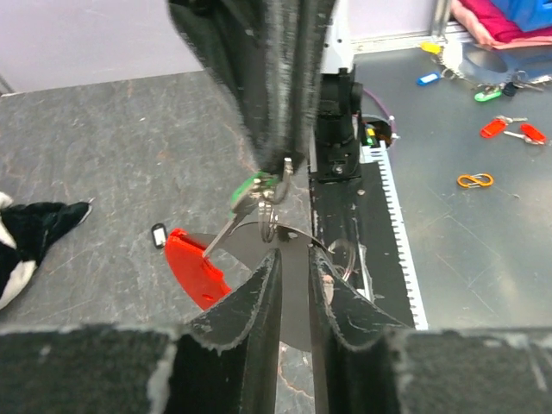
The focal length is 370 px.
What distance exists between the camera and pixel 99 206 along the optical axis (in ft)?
2.095

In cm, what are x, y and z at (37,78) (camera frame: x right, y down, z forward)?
(-56.7, -30.5, 91.8)

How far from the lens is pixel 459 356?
0.102 ft

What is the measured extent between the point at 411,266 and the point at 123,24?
29.88 inches

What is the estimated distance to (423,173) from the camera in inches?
22.50

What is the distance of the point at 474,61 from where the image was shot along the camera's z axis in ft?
2.322

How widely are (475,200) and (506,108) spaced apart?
8.84 inches

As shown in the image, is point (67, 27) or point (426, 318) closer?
point (426, 318)

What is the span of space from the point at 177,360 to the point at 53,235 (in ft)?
2.156

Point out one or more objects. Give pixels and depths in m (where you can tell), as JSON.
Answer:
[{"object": "metal sheet", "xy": [530, 198], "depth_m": 0.515}, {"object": "thin silvery ring", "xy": [270, 219]}, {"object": "black tag", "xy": [158, 234]}, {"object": "red tag", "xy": [192, 268]}, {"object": "green key", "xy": [254, 185]}]

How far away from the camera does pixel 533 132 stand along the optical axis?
579 millimetres

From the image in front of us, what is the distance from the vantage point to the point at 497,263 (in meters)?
0.466

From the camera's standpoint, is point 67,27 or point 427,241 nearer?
point 427,241

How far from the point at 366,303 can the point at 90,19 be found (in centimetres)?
92.3

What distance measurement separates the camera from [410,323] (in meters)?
0.439

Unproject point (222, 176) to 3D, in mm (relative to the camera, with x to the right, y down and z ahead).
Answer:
(-88, -51, 636)

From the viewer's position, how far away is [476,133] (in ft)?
1.985
